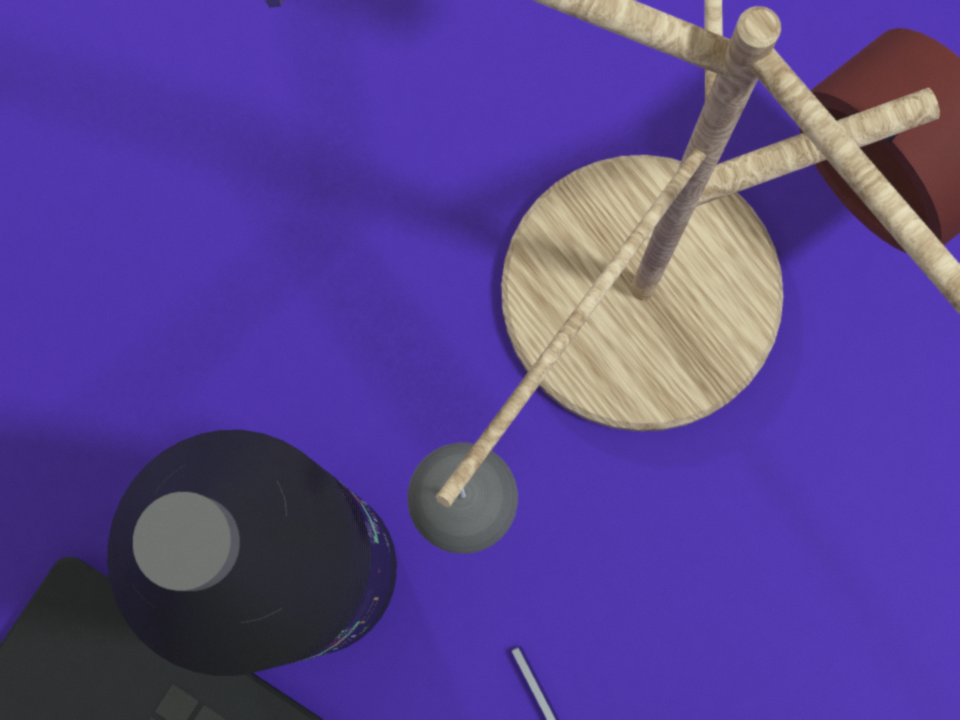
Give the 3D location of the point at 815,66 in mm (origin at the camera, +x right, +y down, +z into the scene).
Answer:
(184, -161, 791)

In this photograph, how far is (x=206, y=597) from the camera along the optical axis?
0.47 metres

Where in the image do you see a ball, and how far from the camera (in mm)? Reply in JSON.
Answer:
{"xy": [467, 513], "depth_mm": 500}

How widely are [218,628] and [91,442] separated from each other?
30.5cm

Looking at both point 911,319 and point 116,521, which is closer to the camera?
point 116,521

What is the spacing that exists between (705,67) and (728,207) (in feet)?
1.08

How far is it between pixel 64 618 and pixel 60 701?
41 mm

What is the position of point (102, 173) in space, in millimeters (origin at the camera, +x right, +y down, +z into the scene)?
(-205, -101, 786)

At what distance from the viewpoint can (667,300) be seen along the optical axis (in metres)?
0.76

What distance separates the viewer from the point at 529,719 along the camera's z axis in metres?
0.73

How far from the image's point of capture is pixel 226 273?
776 millimetres

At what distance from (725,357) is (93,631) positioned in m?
0.35

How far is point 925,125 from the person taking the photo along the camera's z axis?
616mm

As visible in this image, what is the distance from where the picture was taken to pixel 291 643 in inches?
19.96

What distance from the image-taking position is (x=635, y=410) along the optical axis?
746mm

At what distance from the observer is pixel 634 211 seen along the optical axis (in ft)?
2.51

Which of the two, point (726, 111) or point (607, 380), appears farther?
point (607, 380)

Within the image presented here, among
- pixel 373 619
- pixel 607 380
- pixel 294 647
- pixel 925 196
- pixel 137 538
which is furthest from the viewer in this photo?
pixel 607 380
